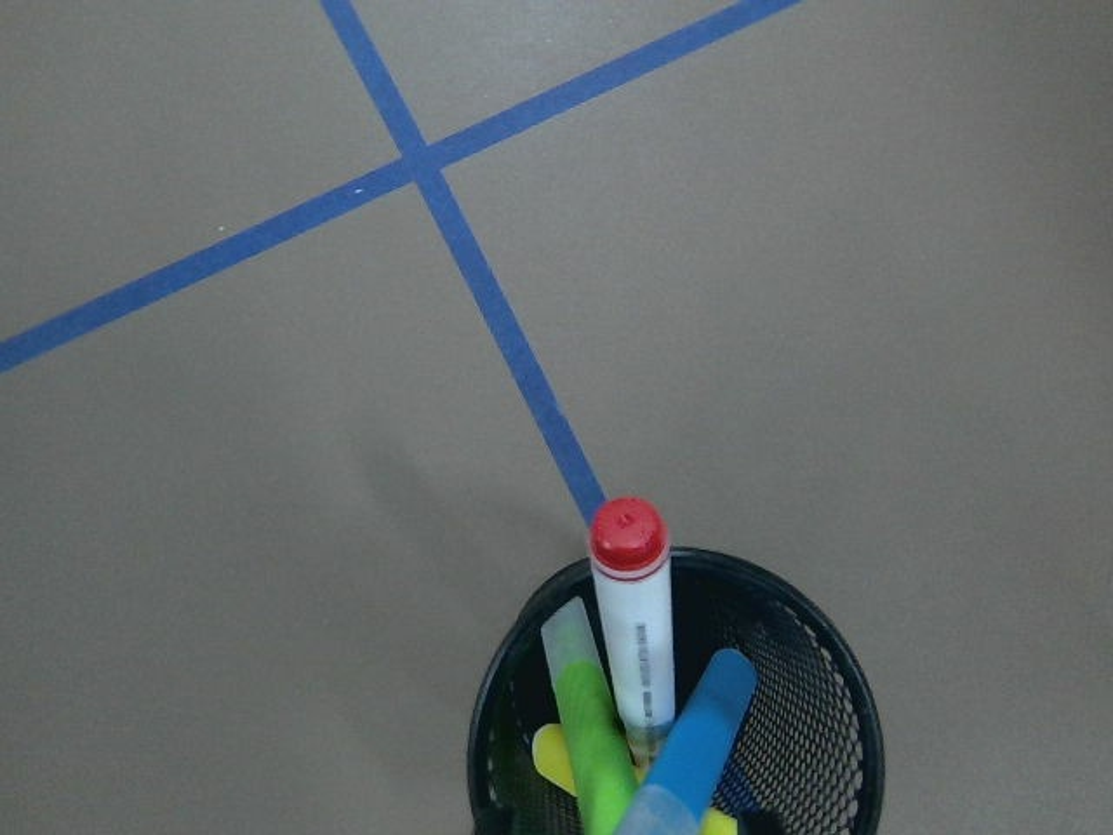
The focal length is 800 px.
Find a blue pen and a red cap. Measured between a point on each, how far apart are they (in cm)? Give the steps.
Blue pen: pixel (687, 750), depth ≈ 19.0 cm
Red cap: pixel (628, 534), depth ≈ 14.9 cm
Gap in the image plane ≈ 6.0 cm
Depth gap = 19.0 - 14.9 = 4.1 cm
Straight-line distance = sqrt(gap in the image plane^2 + depth gap^2) = sqrt(6.0^2 + 4.1^2) = 7.3 cm
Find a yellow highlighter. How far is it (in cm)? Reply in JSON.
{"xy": [553, 757], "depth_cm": 22.0}
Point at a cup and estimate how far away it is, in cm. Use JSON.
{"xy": [835, 661], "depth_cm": 18.0}
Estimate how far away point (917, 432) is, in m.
0.283
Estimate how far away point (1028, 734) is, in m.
0.269
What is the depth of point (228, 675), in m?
0.264
